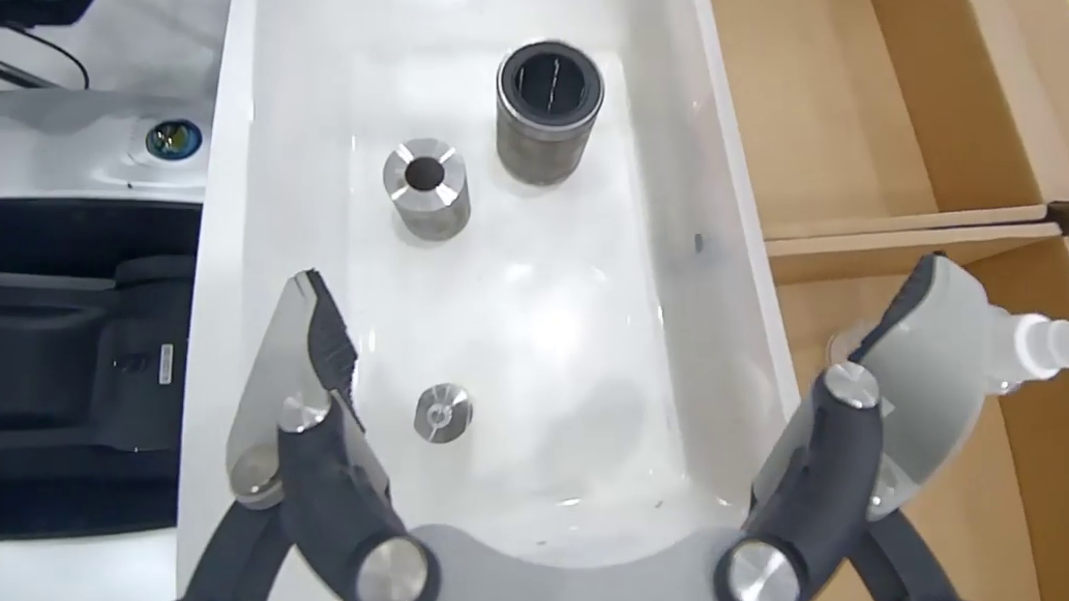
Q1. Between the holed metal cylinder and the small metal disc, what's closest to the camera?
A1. the small metal disc

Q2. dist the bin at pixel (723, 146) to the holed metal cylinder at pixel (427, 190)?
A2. 14.4 cm

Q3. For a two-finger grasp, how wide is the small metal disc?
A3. 2.4 cm

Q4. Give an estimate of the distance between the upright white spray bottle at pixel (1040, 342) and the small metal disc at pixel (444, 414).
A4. 24.2 cm

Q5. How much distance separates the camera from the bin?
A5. 21.3 cm

